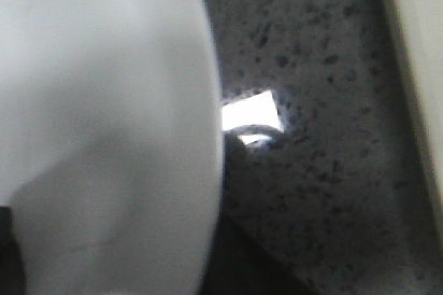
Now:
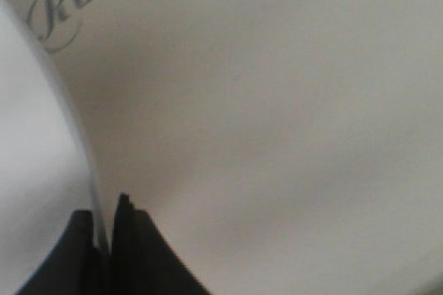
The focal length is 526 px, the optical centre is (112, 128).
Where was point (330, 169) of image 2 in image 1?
out of view
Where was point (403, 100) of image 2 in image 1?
out of view
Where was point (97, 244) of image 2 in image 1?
on the gripper
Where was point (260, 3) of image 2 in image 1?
out of view
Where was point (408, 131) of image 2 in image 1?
out of view
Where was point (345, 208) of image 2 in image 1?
out of view
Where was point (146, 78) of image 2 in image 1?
out of view
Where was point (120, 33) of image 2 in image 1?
out of view
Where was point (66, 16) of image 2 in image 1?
out of view
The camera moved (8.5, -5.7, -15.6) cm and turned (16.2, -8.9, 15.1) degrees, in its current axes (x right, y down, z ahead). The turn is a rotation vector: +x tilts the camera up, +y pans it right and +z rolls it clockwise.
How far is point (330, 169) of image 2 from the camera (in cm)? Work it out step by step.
Match in image 1: out of view, so can't triangulate
Depth by eye ≈ 24.1 cm
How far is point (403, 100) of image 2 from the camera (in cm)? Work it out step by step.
Match in image 1: out of view, so can't triangulate
Depth by eye ≈ 23.7 cm
